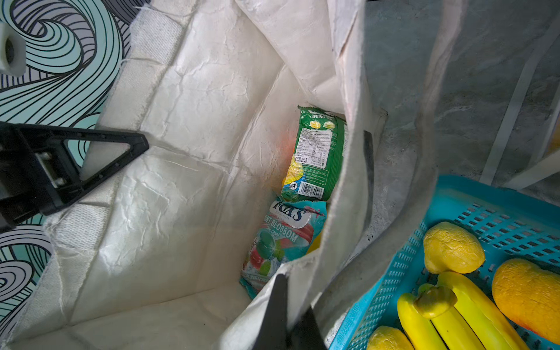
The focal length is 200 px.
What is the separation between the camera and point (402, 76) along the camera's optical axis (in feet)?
1.17

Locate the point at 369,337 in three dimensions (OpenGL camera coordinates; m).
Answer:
(0.107, -0.203, -0.257)

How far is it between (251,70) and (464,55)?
1.135 feet

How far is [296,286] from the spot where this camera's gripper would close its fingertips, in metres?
0.02

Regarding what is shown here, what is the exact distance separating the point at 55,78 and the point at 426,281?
0.69 meters

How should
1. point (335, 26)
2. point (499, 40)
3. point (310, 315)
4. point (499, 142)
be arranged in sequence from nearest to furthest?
point (310, 315), point (335, 26), point (499, 142), point (499, 40)

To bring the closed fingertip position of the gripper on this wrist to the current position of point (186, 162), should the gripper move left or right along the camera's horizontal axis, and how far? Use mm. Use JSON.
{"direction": "left", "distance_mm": 120}

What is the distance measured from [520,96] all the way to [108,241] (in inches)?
21.02

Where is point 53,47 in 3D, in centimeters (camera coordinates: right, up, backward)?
(-41.7, 20.7, -35.1)

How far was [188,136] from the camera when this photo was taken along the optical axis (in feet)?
0.75

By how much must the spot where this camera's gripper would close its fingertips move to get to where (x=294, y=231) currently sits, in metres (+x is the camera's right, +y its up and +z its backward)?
(0.012, -0.028, -0.182)

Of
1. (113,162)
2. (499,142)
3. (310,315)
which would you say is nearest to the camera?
(310,315)

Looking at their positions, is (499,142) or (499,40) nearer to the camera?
(499,142)

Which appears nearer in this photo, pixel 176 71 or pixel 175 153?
pixel 176 71

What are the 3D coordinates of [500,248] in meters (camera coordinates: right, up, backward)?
(0.249, -0.084, -0.229)

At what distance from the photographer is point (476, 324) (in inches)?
8.30

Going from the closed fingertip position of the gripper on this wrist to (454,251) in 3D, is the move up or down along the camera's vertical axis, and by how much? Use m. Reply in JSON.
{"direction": "down", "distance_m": 0.033}

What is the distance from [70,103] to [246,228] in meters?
0.42

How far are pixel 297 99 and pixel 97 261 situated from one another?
30.1 cm

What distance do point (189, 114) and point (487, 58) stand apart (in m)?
0.44

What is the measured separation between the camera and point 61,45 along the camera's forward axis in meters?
0.36

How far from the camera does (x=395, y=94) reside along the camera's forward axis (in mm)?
355

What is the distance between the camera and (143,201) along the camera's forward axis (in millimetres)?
213

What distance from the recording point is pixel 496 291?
208 mm

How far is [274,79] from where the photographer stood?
0.895 ft

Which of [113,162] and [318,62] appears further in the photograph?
[318,62]

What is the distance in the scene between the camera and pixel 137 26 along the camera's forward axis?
0.18m
